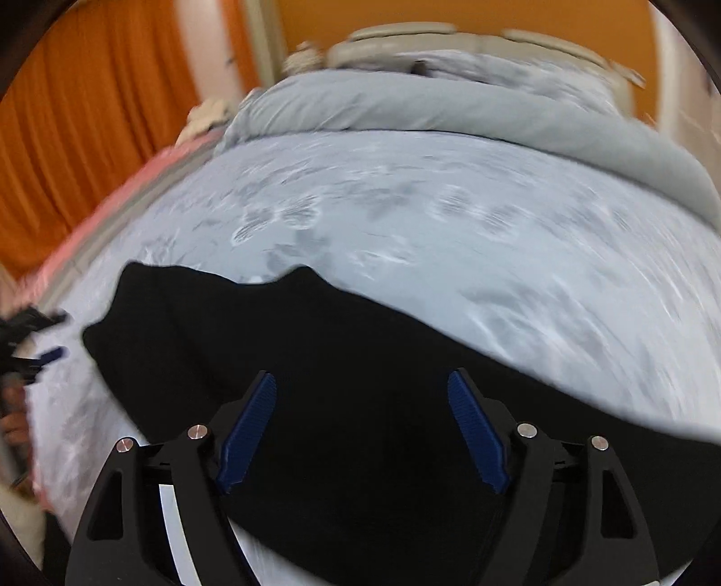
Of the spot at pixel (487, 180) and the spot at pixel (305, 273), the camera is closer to the spot at pixel (305, 273).
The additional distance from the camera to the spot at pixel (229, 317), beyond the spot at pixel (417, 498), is 112 millimetres.
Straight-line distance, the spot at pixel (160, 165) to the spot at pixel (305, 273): 1850 millimetres.
